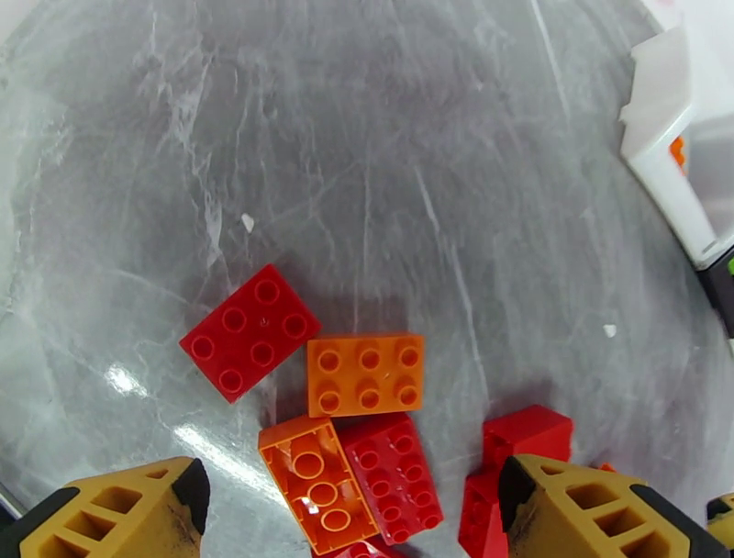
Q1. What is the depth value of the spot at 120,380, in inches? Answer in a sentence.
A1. The spot at 120,380 has a depth from the camera of 5.7 inches.

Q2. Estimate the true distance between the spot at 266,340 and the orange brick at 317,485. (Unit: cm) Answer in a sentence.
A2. A straight line from the spot at 266,340 to the orange brick at 317,485 would be 6.6 centimetres long.

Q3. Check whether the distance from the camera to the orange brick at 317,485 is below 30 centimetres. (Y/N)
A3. Y

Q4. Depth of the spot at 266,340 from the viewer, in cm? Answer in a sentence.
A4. The spot at 266,340 has a depth from the camera of 13.9 centimetres.

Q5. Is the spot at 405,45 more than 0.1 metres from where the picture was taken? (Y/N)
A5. Y

